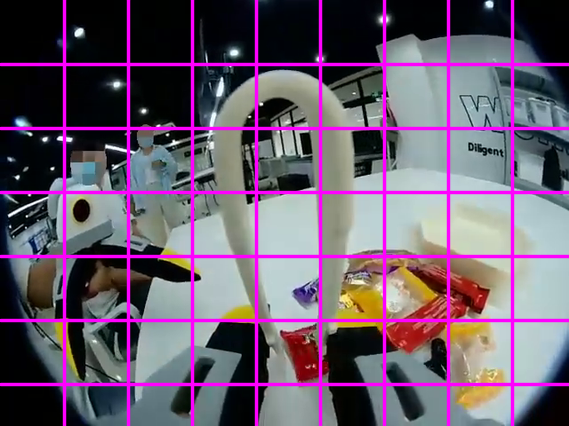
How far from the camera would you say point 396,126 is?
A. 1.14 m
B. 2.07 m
B
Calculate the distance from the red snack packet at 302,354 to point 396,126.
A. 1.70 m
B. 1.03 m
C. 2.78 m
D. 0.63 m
C
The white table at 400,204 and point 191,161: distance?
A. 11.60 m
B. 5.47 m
B
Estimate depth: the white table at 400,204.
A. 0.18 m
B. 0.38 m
B
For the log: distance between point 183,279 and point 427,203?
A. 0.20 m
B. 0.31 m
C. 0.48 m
C
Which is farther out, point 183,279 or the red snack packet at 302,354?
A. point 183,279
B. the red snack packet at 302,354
A
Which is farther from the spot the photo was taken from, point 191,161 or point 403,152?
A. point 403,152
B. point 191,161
B
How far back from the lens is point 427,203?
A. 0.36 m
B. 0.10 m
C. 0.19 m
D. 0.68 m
A
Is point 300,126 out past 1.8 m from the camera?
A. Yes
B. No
A
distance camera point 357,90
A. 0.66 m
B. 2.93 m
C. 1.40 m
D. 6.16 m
B
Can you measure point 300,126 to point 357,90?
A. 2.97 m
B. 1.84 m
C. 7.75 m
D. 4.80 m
B
